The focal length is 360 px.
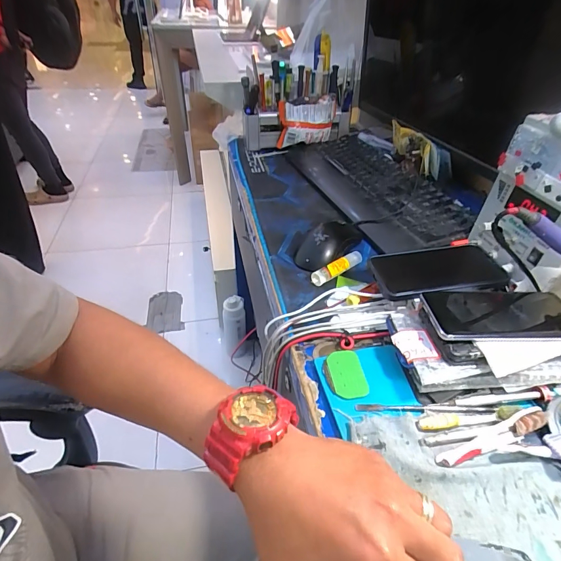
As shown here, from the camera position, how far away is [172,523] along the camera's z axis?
44.7cm

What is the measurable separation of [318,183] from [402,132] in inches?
9.71

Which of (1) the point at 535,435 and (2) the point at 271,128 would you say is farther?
(2) the point at 271,128

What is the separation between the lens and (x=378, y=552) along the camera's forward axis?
0.662 feet

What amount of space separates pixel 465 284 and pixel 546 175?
0.496 ft

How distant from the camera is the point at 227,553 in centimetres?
45.1

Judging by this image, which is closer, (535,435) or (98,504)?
(535,435)

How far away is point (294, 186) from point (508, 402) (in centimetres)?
56.6

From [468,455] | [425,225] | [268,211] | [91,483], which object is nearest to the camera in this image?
[468,455]

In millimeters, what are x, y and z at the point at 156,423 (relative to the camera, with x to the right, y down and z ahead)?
(-99, 114, 289)

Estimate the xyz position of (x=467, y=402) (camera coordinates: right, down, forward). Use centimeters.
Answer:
(18.3, 11.9, 35.4)

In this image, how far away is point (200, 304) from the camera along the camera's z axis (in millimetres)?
2165

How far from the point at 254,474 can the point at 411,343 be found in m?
0.215

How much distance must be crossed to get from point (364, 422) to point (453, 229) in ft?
1.201

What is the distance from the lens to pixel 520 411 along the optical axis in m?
0.335

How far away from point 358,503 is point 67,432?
0.464 metres

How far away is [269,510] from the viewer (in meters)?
0.226

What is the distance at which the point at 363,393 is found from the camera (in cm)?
36.8

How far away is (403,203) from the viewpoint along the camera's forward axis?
2.070ft

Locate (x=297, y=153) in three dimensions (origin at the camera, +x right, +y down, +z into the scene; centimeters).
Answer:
(4.1, -31.2, 89.4)

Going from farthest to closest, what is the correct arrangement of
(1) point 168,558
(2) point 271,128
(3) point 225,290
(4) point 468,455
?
(3) point 225,290 → (2) point 271,128 → (1) point 168,558 → (4) point 468,455

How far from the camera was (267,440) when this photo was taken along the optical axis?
0.235 meters

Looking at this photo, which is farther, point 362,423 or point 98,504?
point 98,504
